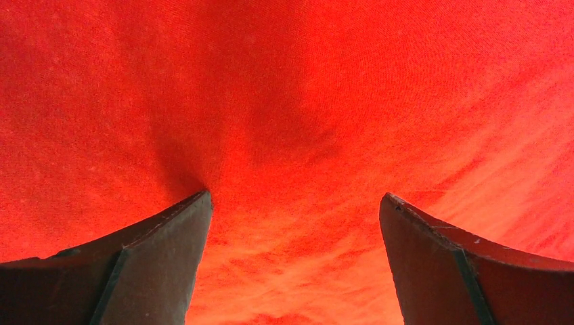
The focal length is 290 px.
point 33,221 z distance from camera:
126 mm.
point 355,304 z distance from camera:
254 mm.
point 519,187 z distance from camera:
233 mm.
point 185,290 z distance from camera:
118 mm.
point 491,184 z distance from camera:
218 mm.
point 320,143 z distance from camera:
151 mm.
